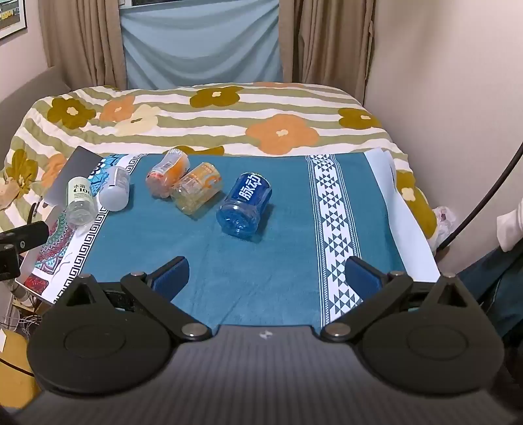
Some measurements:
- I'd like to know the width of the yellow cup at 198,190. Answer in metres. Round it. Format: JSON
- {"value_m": 0.06}
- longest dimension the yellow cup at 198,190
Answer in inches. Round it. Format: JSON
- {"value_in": 4}
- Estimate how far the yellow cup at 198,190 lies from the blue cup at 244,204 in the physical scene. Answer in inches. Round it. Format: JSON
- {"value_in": 4}
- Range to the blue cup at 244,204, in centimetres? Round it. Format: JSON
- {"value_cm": 34}
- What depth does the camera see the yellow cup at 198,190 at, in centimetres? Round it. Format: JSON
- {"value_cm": 38}
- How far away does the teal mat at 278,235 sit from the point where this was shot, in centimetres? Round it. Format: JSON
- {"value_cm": 38}
